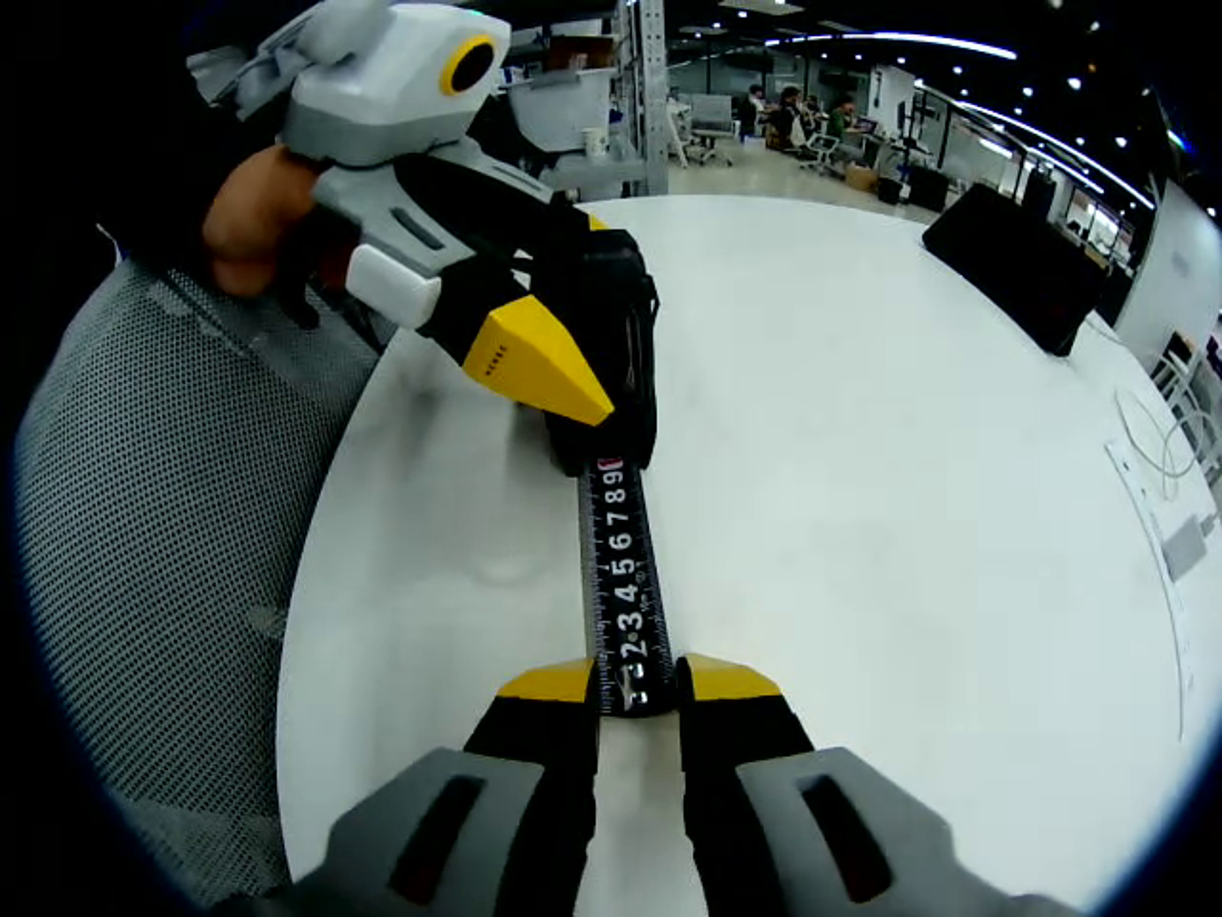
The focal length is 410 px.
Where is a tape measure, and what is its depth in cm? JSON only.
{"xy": [625, 619], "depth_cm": 12.1}
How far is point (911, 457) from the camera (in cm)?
16.9
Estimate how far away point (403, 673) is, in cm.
12.4
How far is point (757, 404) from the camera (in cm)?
19.5
